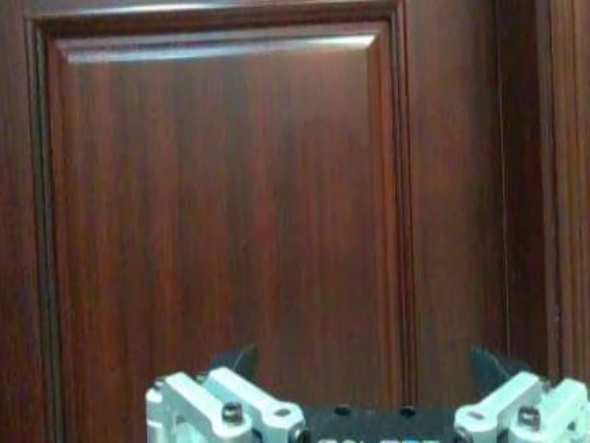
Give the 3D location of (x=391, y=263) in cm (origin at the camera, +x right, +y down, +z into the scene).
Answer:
(12.0, 3.9, 53.3)

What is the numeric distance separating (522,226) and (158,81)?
442 mm

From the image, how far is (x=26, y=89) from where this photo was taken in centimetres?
54.6

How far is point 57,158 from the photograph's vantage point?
0.547 meters

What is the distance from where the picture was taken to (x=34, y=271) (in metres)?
0.550

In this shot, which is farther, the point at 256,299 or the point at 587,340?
the point at 256,299

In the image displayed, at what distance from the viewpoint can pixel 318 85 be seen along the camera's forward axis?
0.533m

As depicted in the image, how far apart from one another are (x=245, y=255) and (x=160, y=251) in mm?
101

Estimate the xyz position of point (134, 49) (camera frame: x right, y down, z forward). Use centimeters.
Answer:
(-18.8, -15.3, 54.2)

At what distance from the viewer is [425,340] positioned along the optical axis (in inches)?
20.89

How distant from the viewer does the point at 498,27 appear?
507 mm

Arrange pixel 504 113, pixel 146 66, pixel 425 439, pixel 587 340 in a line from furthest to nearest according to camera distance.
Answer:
pixel 146 66 > pixel 504 113 > pixel 587 340 > pixel 425 439

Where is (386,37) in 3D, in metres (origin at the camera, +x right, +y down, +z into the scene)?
(0.113, -0.169, 0.528)

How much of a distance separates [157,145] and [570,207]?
18.05 inches

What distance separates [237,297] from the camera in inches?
21.34

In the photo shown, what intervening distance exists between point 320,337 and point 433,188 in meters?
0.194

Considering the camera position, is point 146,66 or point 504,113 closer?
point 504,113

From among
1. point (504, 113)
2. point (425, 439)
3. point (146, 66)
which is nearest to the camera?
point (425, 439)

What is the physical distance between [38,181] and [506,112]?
1.817 feet

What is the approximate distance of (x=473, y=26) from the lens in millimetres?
520

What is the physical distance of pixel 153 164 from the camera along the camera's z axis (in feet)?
1.782

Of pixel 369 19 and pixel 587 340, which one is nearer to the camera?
pixel 587 340

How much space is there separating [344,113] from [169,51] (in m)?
0.215
